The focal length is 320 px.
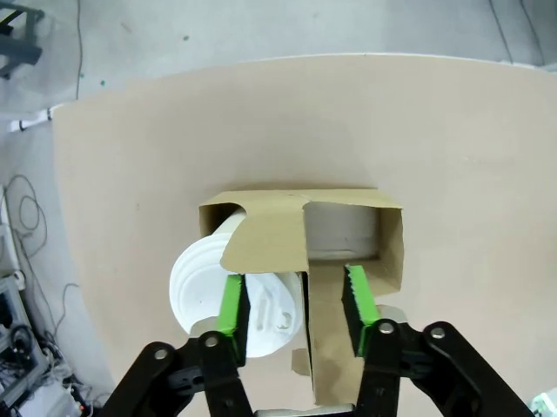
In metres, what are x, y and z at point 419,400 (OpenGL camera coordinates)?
(0.222, -0.294, -0.401)

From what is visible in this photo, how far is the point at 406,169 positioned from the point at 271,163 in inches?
6.12

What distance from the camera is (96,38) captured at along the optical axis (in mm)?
1188

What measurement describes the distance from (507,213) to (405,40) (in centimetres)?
105.4

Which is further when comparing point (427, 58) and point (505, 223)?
point (505, 223)

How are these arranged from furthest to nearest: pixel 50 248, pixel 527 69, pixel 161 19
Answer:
pixel 50 248, pixel 161 19, pixel 527 69

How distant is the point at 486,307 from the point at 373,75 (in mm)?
348

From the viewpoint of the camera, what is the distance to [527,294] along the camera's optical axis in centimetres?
36.1

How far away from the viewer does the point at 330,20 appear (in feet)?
3.618

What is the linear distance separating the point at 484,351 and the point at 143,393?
49.4cm

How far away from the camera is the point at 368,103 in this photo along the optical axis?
0.331m

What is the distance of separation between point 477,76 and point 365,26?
0.985m

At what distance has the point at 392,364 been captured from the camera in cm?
8.7

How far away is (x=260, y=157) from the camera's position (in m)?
0.349

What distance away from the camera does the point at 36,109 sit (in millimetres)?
1264

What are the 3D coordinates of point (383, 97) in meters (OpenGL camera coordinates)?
(0.119, 0.131, -0.329)

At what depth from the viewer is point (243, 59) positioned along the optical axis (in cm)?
115.8

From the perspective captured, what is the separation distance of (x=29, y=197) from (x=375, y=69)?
1.796 meters

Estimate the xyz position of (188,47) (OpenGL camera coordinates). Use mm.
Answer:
(-378, 698, -1166)

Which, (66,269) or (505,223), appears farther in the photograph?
(66,269)

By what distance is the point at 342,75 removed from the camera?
0.326 m

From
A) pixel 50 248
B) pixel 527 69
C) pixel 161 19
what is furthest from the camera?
pixel 50 248

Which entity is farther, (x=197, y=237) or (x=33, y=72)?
(x=33, y=72)
